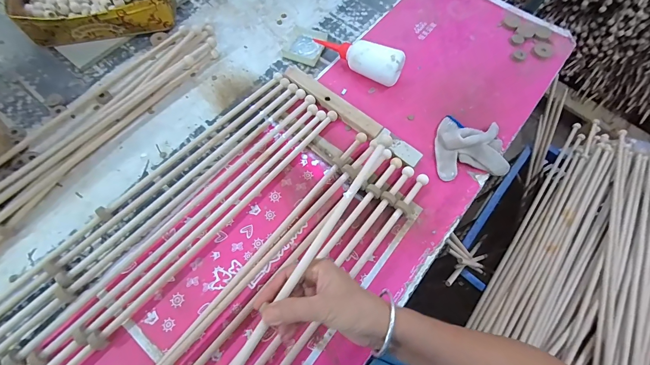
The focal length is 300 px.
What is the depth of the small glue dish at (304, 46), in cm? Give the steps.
Edge pixels: (287, 37), (324, 49)
Real size ≈ 7.8 cm
Apparent size = √((324 − 287)² + (49 − 37)²) = 39 px
Distance from the camera = focal length × real size / apparent size = 300 × 7.8 / 39 = 60.0 cm
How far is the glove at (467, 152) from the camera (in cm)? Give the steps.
Edge pixels: (436, 164), (509, 164)
Real size ≈ 12.4 cm
Apparent size = 509 − 436 = 73 px
Distance from the camera = focal length × real size / apparent size = 300 × 12.4 / 73 = 51.0 cm
